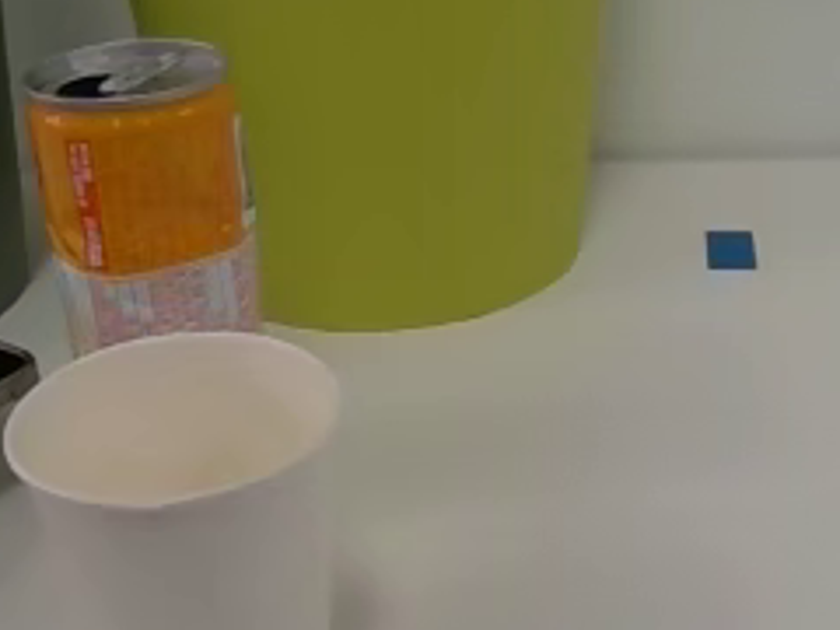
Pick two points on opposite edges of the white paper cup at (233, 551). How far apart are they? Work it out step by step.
Real span ≈ 5.9 cm
Edges: (54, 551), (330, 551)
Apparent span = 330 - 54 = 276 px
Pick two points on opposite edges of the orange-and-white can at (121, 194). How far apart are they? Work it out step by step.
Real span ≈ 5.0 cm
Edges: (42, 208), (242, 175)
Apparent span = sqrt((242 - 42)^2 + (208 - 175)^2) = 203 px
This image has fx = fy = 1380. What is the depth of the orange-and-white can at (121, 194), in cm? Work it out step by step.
Distance = focal length * real span / apparent span = 1380 * 5.0 / 203 = 34.0 cm
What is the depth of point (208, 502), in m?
0.27
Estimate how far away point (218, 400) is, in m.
0.33
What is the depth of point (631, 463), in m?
0.42
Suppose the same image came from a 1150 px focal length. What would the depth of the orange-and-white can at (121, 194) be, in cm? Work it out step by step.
Distance = focal length * real span / apparent span = 1150 * 5.0 / 203 = 28.3 cm
